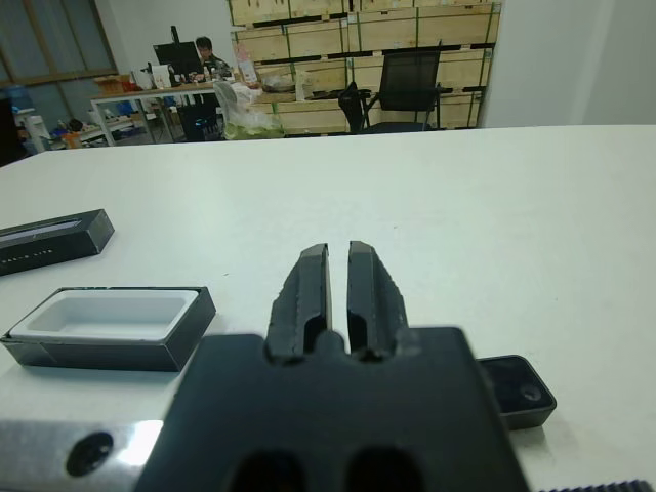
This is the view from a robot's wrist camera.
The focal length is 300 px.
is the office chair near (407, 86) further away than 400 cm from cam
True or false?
False
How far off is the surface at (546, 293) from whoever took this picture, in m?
0.198 m from the camera.
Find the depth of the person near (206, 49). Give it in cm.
The camera is 346.3 cm from the person near (206, 49).
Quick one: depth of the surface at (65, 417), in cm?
Approximately 14.7 cm.
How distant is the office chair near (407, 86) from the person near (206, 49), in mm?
They're about 2698 mm apart.
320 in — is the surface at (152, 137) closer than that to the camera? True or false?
True
